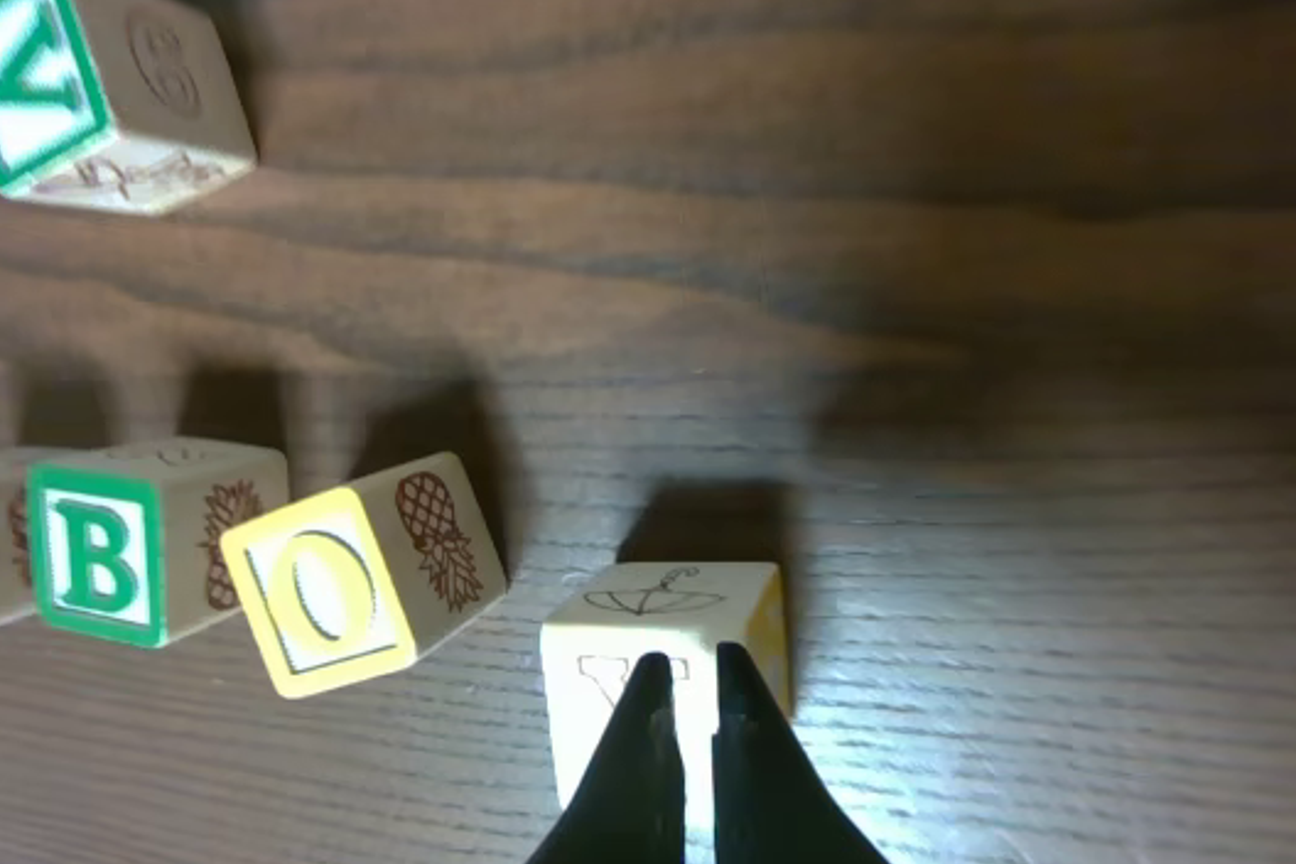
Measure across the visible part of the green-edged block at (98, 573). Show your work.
Actual span ≈ 3.0 cm
Opposite edges: (91, 471), (103, 638)
Span in the image = sqrt((103 - 91)^2 + (638 - 471)^2) = 167 px
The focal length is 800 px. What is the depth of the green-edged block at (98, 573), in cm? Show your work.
Depth = focal length * actual span / span in the image = 800 * 3.0 / 167 = 14.4 cm
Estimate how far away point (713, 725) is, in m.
0.103
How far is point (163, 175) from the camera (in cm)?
14.3
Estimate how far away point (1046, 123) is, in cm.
11.4
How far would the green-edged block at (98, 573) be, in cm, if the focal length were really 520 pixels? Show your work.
Depth = focal length * actual span / span in the image = 520 * 3.0 / 167 = 9.3 cm
